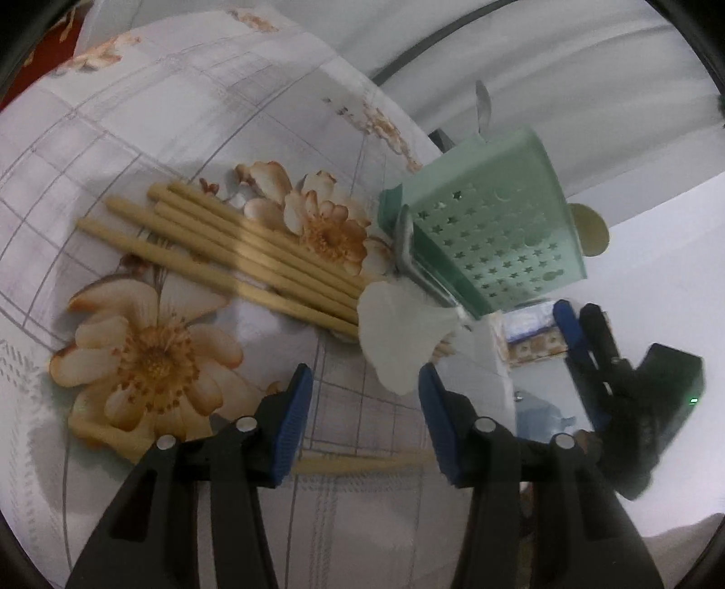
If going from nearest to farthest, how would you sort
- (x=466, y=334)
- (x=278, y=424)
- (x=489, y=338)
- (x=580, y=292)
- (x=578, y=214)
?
(x=278, y=424)
(x=578, y=214)
(x=466, y=334)
(x=489, y=338)
(x=580, y=292)

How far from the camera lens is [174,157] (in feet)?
0.35

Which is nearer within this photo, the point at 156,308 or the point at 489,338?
the point at 156,308

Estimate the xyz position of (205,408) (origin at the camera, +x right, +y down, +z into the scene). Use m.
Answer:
(-0.061, 0.040, 0.091)

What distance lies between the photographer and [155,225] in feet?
0.30

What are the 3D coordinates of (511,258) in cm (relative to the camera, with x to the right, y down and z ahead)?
(13.9, -4.4, 23.1)

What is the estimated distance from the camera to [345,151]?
0.750 feet

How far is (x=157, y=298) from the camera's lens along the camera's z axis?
0.09m

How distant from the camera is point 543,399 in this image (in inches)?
51.96

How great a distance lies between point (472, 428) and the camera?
0.08 meters

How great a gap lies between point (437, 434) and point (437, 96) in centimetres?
102.2

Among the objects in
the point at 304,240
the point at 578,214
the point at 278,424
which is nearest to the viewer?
the point at 278,424

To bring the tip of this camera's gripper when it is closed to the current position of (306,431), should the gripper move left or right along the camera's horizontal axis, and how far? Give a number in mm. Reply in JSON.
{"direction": "left", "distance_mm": 26}

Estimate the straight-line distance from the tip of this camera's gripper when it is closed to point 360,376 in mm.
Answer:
25

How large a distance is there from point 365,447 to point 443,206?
0.18 meters

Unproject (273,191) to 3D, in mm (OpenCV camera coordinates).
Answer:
(-53, -68, 151)

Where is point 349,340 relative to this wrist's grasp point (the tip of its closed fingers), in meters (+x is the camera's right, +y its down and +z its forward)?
(-0.008, -0.016, 0.028)

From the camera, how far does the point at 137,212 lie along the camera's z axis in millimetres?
86

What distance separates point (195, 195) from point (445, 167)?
0.18 meters

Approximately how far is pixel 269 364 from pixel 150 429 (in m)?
0.06

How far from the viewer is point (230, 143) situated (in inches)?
5.36

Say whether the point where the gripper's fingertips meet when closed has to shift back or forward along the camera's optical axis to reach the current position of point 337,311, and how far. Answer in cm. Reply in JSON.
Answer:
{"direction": "forward", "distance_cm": 2.6}

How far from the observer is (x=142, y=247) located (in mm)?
86

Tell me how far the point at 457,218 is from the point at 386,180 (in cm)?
9.7

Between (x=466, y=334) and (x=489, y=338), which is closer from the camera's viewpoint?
(x=466, y=334)

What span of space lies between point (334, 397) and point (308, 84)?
308 millimetres
